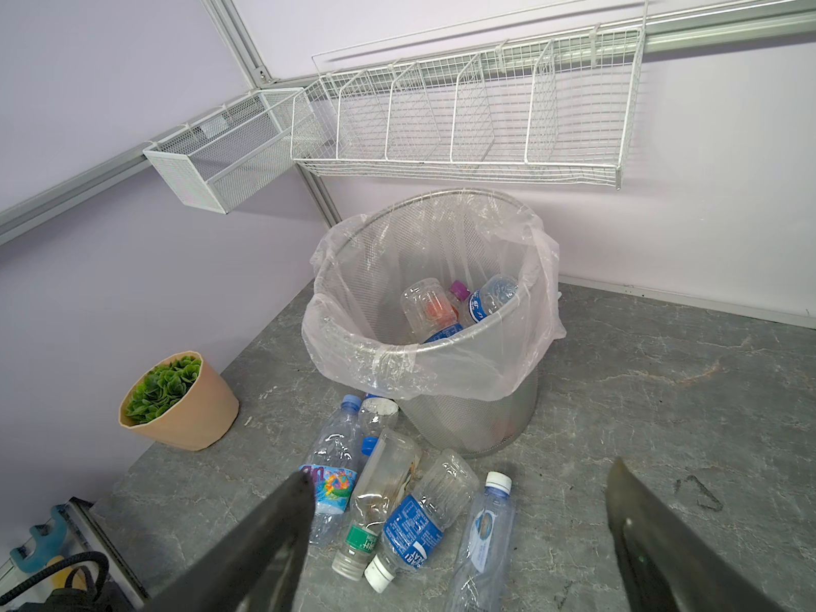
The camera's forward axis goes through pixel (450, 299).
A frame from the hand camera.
Q1. Assuming camera axes x right, y down, z forward, what's the position vector of the blue label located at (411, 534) with respect to the gripper fingertips, in cm?
A1. -5.6, 21.5, 31.2

